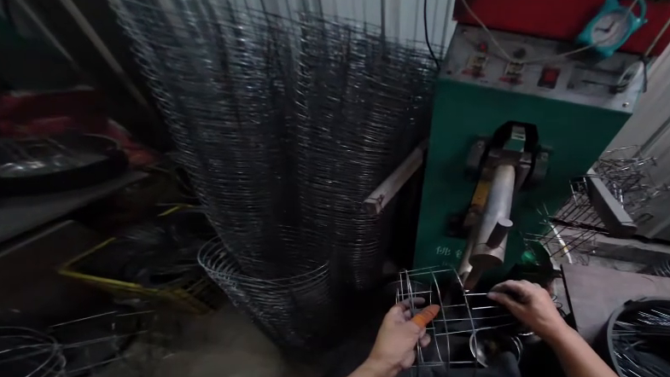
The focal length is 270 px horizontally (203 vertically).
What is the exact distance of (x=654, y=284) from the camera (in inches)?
17.66

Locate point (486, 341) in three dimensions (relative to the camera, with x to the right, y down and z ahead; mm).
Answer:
(486, 705, 729)

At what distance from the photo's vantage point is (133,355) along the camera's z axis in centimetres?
105.5

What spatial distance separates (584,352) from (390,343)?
23.7cm

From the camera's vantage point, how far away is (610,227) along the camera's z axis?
29.2 centimetres

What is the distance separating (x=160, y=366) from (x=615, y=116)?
5.053 ft

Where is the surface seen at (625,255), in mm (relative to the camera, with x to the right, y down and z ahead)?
(1586, 443, 1023)

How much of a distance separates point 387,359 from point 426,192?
0.53m

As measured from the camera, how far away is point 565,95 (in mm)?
421

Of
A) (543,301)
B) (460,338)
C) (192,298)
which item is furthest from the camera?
(192,298)

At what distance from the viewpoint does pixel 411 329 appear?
292 mm

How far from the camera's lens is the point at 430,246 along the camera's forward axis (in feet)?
2.65

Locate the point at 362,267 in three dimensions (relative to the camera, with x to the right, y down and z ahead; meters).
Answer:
(0.071, 0.338, 0.888)

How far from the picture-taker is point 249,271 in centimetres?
86.6

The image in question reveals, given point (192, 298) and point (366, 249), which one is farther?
point (192, 298)

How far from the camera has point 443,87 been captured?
0.52 metres

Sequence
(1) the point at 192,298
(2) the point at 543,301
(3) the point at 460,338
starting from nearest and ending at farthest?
(2) the point at 543,301 → (3) the point at 460,338 → (1) the point at 192,298

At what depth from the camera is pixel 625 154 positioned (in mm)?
796

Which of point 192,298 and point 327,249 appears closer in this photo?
point 327,249

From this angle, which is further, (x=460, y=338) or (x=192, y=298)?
(x=192, y=298)

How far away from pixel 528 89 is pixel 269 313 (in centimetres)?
91.1

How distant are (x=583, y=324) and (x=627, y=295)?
22.3 centimetres

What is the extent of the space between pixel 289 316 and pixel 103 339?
1.589 feet
